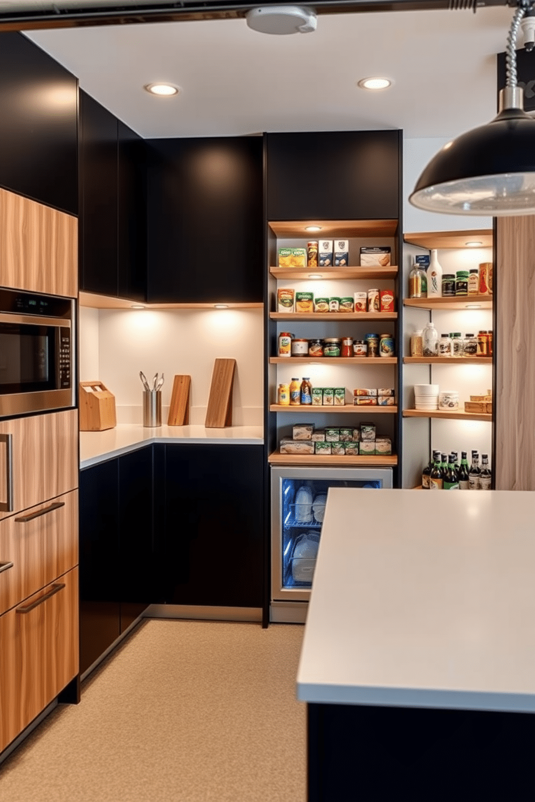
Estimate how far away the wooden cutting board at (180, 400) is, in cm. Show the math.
Endpoints: (180, 374), (177, 426)
Real size ≈ 29.7 cm
Size in pixels = sqrt((180 - 177)^2 + (426 - 374)^2) = 52 px
Focal length ≈ 740 px
Depth = focal length * real size / size in pixels = 740 * 29.7 / 52 = 422.7 cm
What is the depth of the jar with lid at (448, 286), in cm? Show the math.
Endpoints: (448, 273), (448, 296)
Real size ≈ 11.6 cm
Size in pixels = 296 - 273 = 23 px
Depth = focal length * real size / size in pixels = 740 * 11.6 / 23 = 373.2 cm
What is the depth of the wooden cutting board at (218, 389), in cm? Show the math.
Endpoints: (222, 358), (217, 428)
Real size ≈ 39.7 cm
Size in pixels = sqrt((222 - 217)^2 + (428 - 358)^2) = 70 px
Depth = focal length * real size / size in pixels = 740 * 39.7 / 70 = 419.7 cm
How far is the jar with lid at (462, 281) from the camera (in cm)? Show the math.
Endpoints: (462, 270), (461, 295)
Real size ≈ 13.0 cm
Size in pixels = sqrt((462 - 461)^2 + (295 - 270)^2) = 25 px
Depth = focal length * real size / size in pixels = 740 * 13.0 / 25 = 384.8 cm
